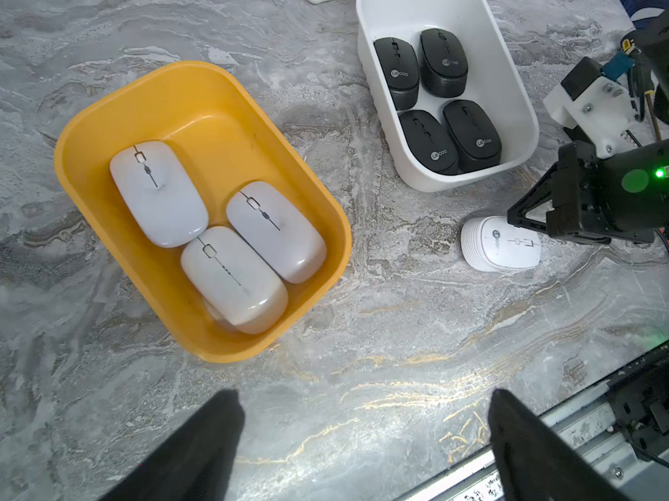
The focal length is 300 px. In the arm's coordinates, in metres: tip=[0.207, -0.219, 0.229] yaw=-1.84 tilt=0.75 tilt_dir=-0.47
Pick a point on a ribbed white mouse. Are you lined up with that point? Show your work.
Ribbed white mouse: at (229, 273)
Where the gripper would land if it went straight down: (327, 353)
Gap right in the picture ≈ -0.093 m
Gap up in the picture ≈ 0.071 m
Picture right, in the arm's axes = (cos(yaw), sin(yaw)) = (cos(-1.84), sin(-1.84)) = (-0.266, -0.964)
Picture up, in the arm's axes = (-sin(yaw), cos(yaw)) = (0.964, -0.266)
Move = gap right × picture right + gap up × picture up = -0.093 × (-0.266, -0.964) + 0.071 × (0.964, -0.266) = (0.093, 0.071) m
Goal = tip + move = (0.207, -0.219) + (0.093, 0.071) = (0.300, -0.148) m
Length of the move = √(0.093² + 0.071²) = 0.117 m
Lined up (within 0.02 m)? 0.117 ≥ 0.02, so no
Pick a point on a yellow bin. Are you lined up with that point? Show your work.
Yellow bin: at (190, 107)
Where the gripper would land if it went straight down: (327, 353)
Gap right in the picture ≈ -0.151 m
Gap up in the picture ≈ 0.235 m
Picture right, in the arm's axes = (cos(yaw), sin(yaw)) = (cos(-1.84), sin(-1.84)) = (-0.266, -0.964)
Picture up, in the arm's axes = (-sin(yaw), cos(yaw)) = (0.964, -0.266)
Move = gap right × picture right + gap up × picture up = -0.151 × (-0.266, -0.964) + 0.235 × (0.964, -0.266) = (0.267, 0.083) m
Goal = tip + move = (0.207, -0.219) + (0.267, 0.083) = (0.474, -0.136) m
Length of the move = √(0.267² + 0.083²) = 0.280 m
Lined up (within 0.02 m)? 0.280 ≥ 0.02, so no
